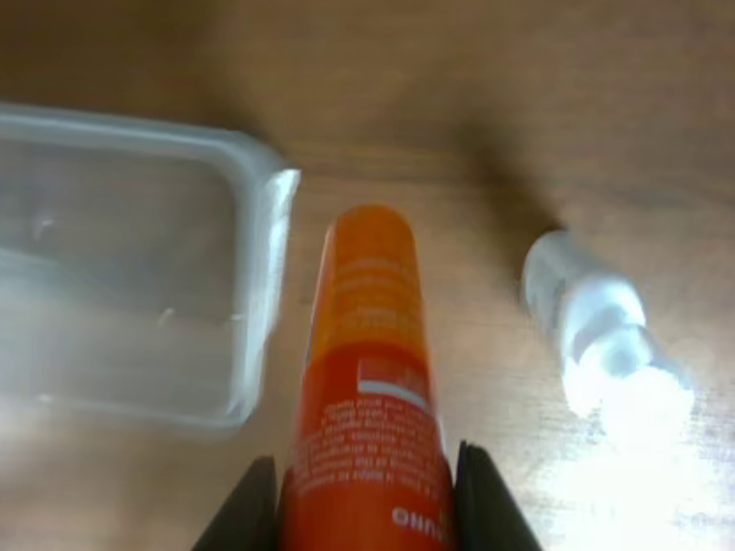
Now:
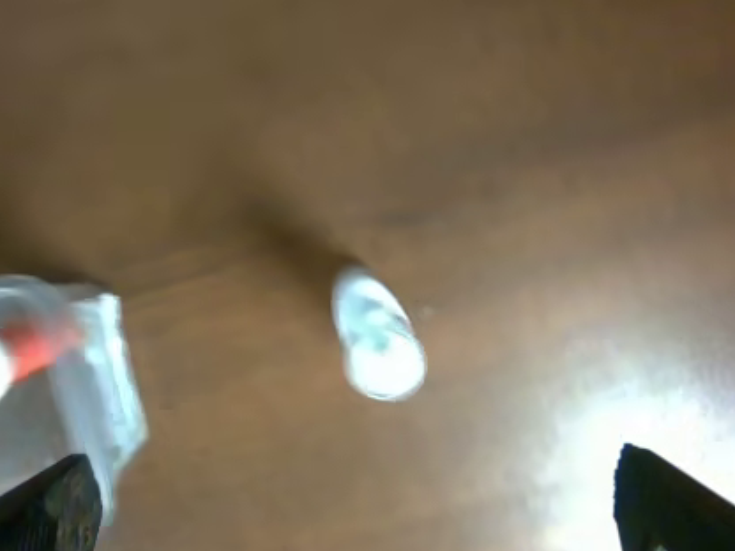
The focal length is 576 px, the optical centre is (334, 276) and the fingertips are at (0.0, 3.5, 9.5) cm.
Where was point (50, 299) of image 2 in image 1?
[260, 164]
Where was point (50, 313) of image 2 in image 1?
[255, 178]
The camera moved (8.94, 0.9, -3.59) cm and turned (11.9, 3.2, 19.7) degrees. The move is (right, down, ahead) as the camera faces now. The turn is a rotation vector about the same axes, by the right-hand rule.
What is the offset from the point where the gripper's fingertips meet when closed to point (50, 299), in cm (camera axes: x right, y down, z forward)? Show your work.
In image 1: (260, 164)
Lens distortion: small
With the camera's turn undone = (260, 164) rotated by (-11.9, -3.2, -19.7) degrees = (216, 319)
Shift in x = 216 - 50 = 166 px
Pixels from centre = 216 - 334 = -118 px
Depth = (focal length * move right - pixels from centre * move ahead) / shift = (576 * 8.94 - (-118) * (-3.59)) / 166 = (5149.44 - 423.62) / 166 = 4725.82 / 166 = 28.5 cm
Right of the camera ~ -14.2 cm
Down from the camera ~ 1.1 cm
Offset = (right, down, depth) - fingertips = (-14.2, 1.1, 28.5) - (0.0, 3.5, 9.5) = (-14.2, -2.4, 19.0) cm
Between the fingers? no
